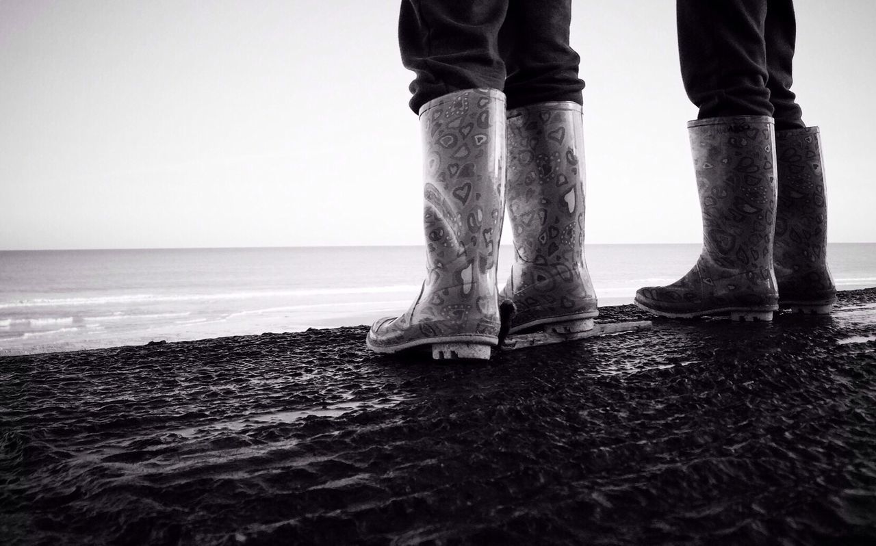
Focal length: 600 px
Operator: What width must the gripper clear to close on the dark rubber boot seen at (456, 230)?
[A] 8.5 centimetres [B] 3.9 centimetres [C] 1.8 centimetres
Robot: A
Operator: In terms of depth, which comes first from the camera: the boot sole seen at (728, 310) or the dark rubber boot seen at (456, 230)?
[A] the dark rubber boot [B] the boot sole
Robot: A
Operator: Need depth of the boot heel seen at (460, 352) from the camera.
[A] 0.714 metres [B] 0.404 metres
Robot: A
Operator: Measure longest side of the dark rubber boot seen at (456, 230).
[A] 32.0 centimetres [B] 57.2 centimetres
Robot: A
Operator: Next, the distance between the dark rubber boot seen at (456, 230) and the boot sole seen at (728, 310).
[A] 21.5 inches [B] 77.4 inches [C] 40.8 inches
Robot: A
